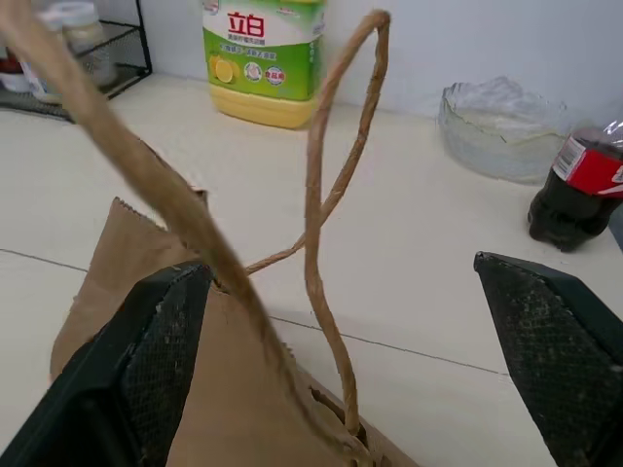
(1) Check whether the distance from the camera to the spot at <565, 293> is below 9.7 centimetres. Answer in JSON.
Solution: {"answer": true}
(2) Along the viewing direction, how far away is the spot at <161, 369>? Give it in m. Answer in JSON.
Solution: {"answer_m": 0.069}
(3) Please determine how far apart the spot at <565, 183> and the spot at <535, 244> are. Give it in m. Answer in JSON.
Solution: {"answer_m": 0.062}
